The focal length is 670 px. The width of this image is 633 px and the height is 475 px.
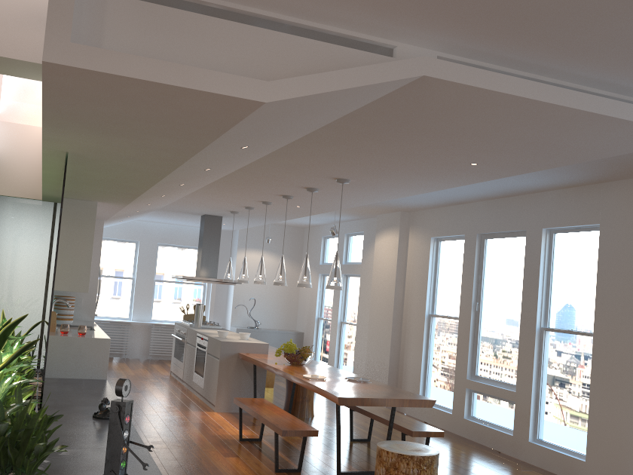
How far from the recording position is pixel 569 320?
6516 millimetres

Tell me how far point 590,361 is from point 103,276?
8.69 metres

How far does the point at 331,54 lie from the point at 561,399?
15.5 feet

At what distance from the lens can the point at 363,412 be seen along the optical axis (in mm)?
6579

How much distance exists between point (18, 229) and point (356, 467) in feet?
14.9

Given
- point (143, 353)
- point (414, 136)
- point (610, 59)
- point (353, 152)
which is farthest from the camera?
point (143, 353)

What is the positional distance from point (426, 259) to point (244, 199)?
2548mm

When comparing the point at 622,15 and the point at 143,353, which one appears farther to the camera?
the point at 143,353

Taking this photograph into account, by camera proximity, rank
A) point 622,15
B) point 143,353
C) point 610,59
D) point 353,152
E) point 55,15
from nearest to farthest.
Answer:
point 55,15, point 622,15, point 610,59, point 353,152, point 143,353

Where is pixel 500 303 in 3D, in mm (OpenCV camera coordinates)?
(2024, 727, 7422)

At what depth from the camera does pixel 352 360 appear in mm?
10611

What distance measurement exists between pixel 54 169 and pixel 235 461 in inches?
111

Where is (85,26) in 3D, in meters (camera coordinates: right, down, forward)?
(-0.92, -0.84, 2.64)

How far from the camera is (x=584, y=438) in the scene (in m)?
6.12

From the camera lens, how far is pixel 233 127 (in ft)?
10.7

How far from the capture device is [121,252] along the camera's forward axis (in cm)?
1225

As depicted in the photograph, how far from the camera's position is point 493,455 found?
6.85 m

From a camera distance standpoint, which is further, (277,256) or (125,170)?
(277,256)

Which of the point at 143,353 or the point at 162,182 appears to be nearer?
the point at 162,182

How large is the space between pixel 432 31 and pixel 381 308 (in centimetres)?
674

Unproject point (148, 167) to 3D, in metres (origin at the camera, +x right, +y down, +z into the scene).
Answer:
(-1.17, -0.49, 4.61)

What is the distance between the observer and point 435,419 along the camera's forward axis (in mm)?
8173

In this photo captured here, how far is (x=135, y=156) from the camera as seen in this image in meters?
4.25
